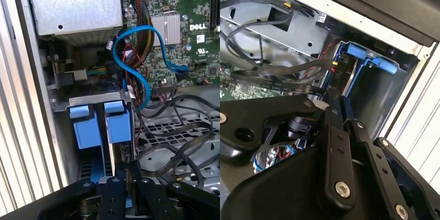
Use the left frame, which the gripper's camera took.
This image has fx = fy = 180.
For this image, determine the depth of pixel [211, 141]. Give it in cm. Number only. 24.5
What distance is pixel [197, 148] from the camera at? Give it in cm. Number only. 24.4
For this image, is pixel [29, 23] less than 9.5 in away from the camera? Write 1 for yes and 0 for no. 1
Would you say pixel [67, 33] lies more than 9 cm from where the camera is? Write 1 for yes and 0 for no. 1
